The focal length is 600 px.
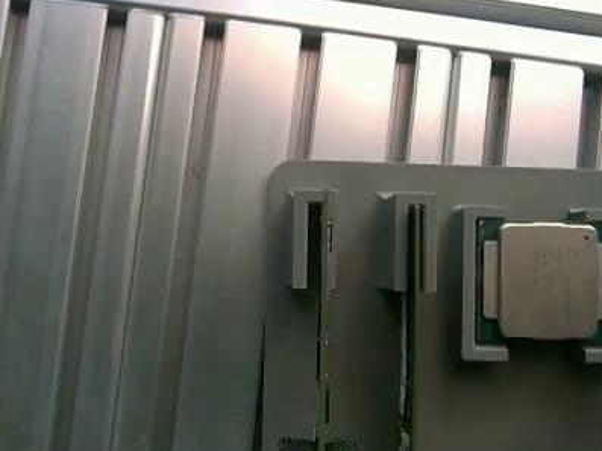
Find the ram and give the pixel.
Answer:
[325, 321]

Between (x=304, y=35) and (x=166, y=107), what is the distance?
0.064 metres

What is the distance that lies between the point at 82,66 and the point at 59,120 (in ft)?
0.079

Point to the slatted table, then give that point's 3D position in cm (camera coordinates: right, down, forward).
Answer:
(34,289), at (-10.6, 2.5, 23.3)

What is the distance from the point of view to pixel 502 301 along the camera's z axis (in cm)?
22.2

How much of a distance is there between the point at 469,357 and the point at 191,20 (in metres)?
0.172

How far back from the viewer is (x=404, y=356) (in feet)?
0.722

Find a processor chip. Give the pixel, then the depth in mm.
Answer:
(548, 280), 223 mm

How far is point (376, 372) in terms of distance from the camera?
9.08 inches

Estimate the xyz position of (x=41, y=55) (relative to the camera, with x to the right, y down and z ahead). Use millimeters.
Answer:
(-105, -69, 239)

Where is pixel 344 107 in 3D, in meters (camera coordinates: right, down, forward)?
(0.018, -0.048, 0.245)

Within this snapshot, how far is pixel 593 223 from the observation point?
0.230 m

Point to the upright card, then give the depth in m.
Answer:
(411, 305), 0.210 m

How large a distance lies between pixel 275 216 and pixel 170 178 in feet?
0.147

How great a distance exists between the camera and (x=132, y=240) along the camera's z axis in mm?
237

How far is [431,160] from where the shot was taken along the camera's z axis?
0.806 ft

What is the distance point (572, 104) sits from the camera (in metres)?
0.251

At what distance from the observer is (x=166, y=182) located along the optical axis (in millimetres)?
239
